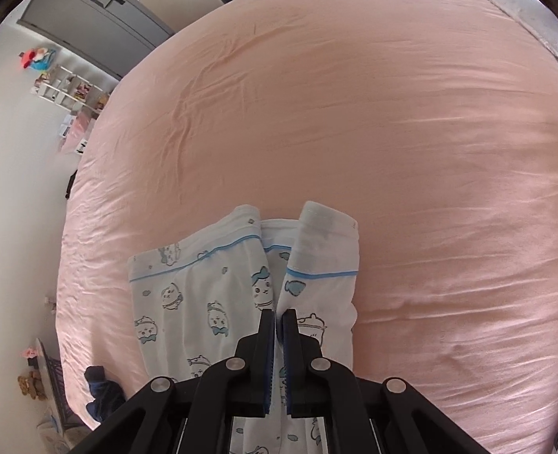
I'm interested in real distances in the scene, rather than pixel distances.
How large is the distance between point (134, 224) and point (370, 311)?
410 mm

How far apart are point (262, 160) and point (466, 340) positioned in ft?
0.913

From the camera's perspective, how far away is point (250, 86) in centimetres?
33.4

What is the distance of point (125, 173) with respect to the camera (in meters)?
0.467

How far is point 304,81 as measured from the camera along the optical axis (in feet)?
0.944

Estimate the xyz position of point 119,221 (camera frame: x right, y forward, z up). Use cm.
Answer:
(-33.0, 42.5, 2.0)

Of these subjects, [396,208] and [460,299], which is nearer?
[460,299]

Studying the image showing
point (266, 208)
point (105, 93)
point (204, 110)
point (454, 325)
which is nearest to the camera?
point (454, 325)

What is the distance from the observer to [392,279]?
0.586 ft

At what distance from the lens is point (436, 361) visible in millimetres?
141

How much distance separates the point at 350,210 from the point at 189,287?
0.632 feet

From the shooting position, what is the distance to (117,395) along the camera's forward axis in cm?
29.5

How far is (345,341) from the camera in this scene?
16.3cm

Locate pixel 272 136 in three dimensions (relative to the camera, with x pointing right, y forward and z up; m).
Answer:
(-0.008, 0.284, 0.112)

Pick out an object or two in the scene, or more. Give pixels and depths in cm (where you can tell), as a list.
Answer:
- blue-piped hem [321,251]
- shorts [211,294]: 24.1 cm

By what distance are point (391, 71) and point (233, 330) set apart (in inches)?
13.34

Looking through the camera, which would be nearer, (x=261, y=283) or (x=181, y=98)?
(x=261, y=283)

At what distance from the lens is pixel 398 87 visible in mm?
217
